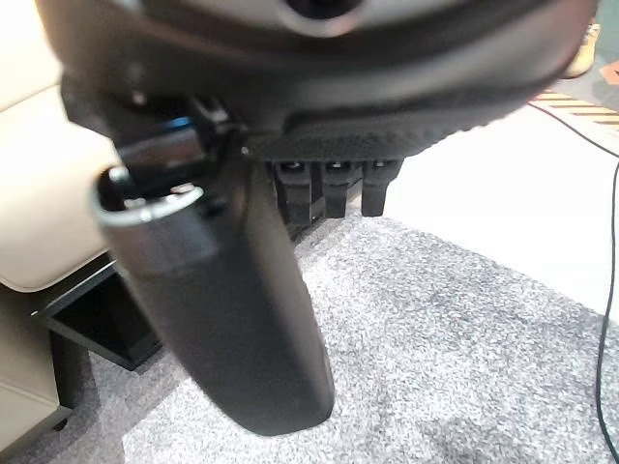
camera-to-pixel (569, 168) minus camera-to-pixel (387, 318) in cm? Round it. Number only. 13
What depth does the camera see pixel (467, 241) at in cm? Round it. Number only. 52
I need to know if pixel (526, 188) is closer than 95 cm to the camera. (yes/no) yes
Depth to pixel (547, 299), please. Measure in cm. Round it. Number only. 43
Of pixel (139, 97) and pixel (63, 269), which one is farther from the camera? pixel (63, 269)
